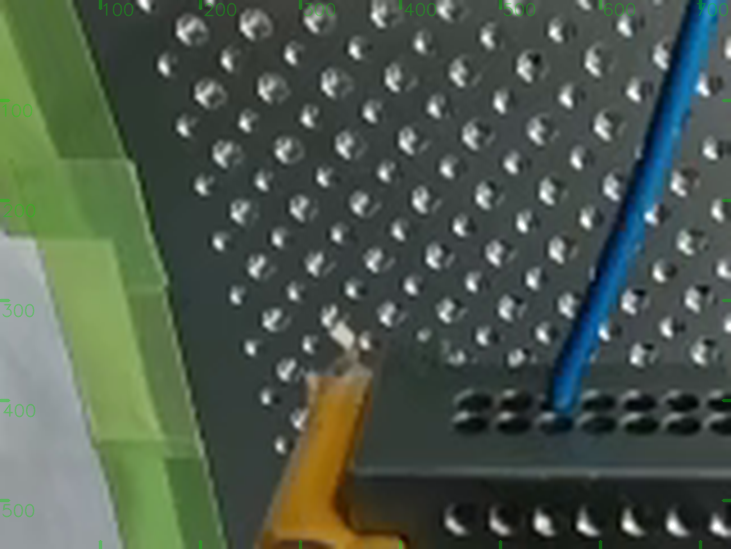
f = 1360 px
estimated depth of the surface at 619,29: 37.7 centimeters
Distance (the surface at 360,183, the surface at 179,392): 11.0 centimeters
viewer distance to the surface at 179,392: 48.6 centimeters
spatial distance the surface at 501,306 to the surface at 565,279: 2.5 centimeters
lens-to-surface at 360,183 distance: 42.4 centimeters
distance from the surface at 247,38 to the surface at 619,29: 11.0 centimeters
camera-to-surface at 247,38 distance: 41.0 centimeters
